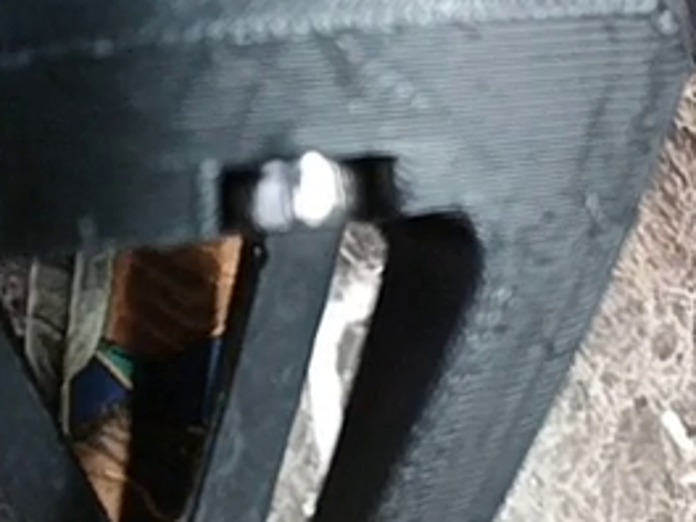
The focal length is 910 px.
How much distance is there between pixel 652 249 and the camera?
192mm

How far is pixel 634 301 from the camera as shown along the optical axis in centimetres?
18.4

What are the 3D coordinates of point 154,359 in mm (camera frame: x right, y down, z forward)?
(-29, 15, 135)

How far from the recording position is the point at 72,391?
133mm

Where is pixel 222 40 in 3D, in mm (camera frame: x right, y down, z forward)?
(-6, -10, 42)

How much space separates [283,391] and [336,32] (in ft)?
0.247

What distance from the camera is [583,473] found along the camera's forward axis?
0.164 m

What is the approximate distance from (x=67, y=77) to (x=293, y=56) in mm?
11

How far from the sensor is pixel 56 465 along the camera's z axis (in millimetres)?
107

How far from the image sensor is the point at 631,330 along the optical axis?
18.1cm

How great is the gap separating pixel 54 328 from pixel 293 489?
0.049 meters

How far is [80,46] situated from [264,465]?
81mm

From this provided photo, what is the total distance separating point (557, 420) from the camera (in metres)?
0.168

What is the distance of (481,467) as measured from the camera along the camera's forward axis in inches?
2.21

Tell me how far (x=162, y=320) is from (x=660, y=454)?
10.0 centimetres

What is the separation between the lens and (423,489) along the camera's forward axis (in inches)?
2.17

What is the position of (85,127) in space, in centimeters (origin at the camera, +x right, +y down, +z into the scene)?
(-1.2, -0.6, 4.1)

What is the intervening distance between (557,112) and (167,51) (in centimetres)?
2.1
